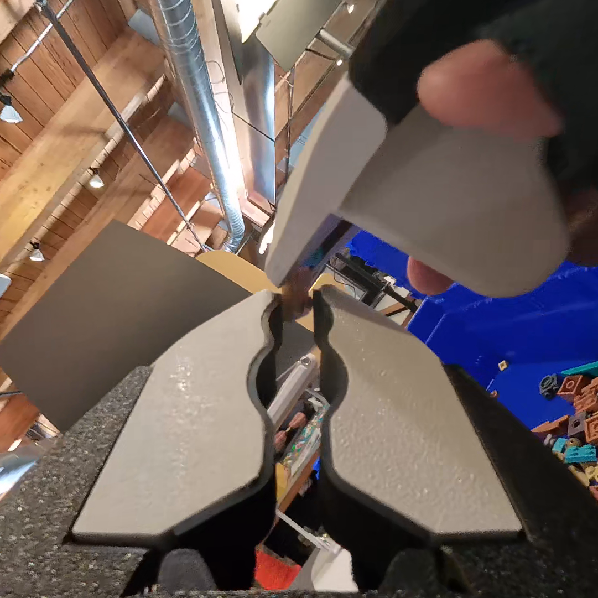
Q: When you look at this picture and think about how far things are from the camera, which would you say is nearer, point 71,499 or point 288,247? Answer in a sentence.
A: Point 71,499 is nearer.
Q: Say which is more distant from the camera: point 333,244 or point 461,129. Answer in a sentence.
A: I'd go with point 333,244.
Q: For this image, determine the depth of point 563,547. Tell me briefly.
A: Estimated at 2.3 in.
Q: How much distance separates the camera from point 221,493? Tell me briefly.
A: Close to 2.6 in.
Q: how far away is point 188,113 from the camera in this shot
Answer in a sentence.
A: Its depth is about 147.1 in.
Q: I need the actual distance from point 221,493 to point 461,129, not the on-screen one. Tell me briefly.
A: Around 3.2 in.
